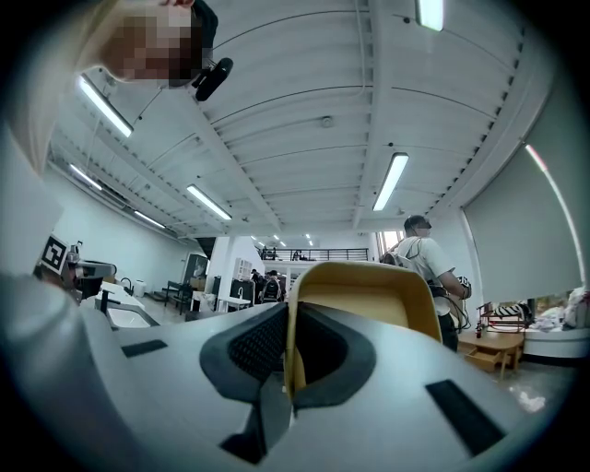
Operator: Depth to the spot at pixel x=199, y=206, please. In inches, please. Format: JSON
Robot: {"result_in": 126.2}
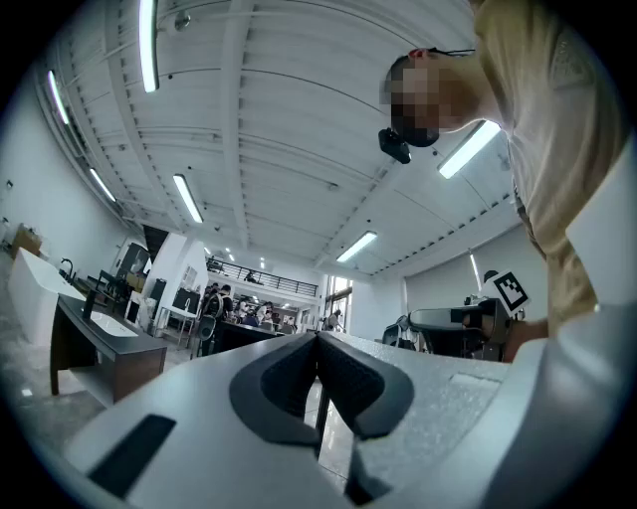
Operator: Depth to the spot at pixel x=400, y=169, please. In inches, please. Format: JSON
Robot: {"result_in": 57.1}
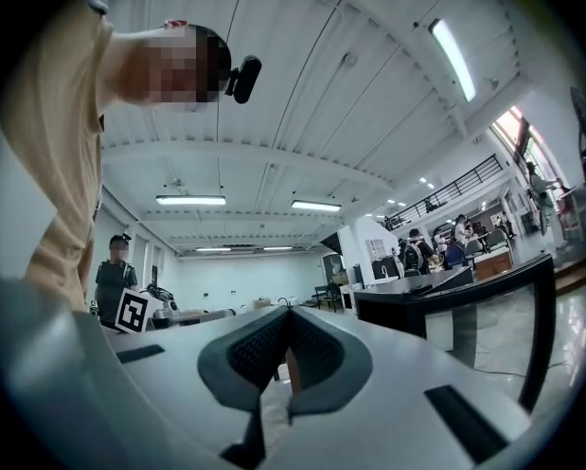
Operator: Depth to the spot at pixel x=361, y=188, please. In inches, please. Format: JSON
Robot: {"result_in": 120.5}
